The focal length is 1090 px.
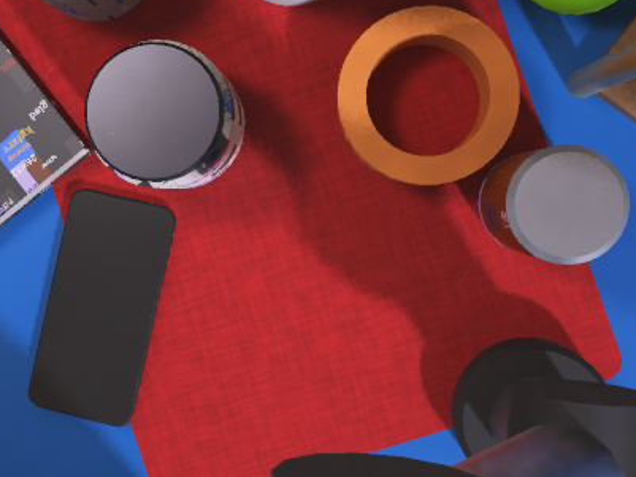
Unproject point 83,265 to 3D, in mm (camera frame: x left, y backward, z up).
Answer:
(160, -731, -19)

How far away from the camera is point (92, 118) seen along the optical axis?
61.5 centimetres

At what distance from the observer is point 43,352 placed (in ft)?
2.407

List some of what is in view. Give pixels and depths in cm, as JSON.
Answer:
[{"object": "jar", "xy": [164, 116], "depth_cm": 61.4}]

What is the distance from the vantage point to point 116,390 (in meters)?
0.734

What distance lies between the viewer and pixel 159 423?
0.743m

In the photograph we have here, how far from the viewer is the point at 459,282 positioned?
0.736 m

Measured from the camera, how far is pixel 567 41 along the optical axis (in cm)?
72.9

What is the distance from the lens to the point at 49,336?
73.3 centimetres

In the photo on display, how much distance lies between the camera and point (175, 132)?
615 millimetres
